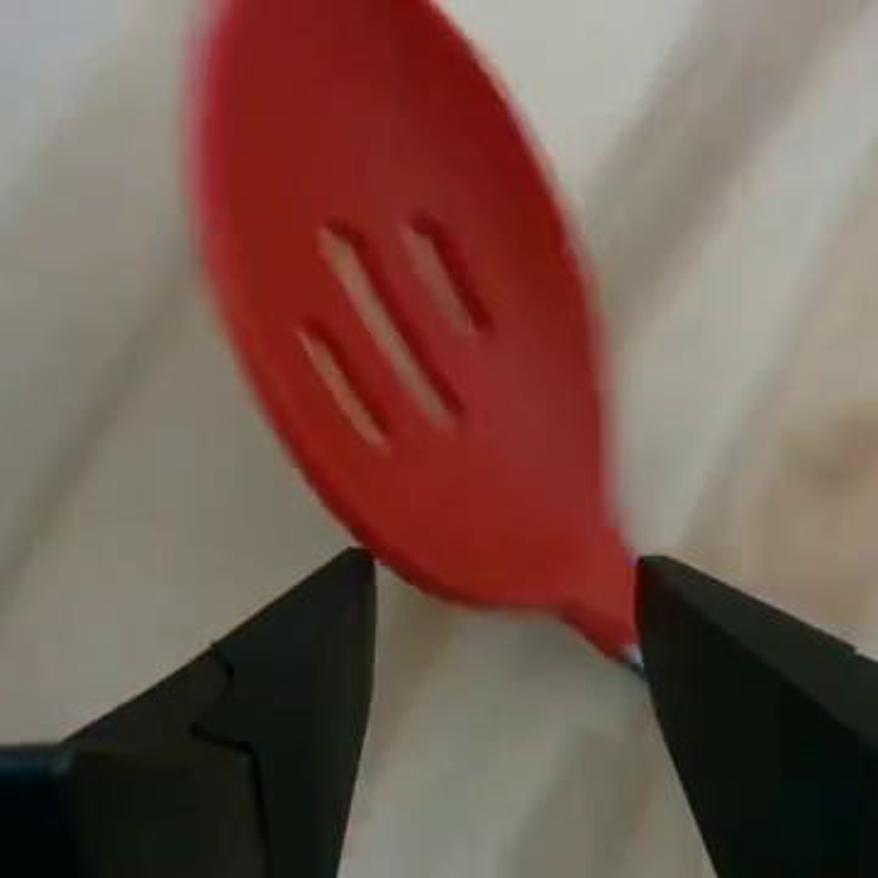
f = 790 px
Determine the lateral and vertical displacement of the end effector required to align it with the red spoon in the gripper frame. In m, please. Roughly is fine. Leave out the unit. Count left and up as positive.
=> 0.02, 0.04
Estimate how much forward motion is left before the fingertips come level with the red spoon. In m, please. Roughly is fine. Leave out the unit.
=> 0.02
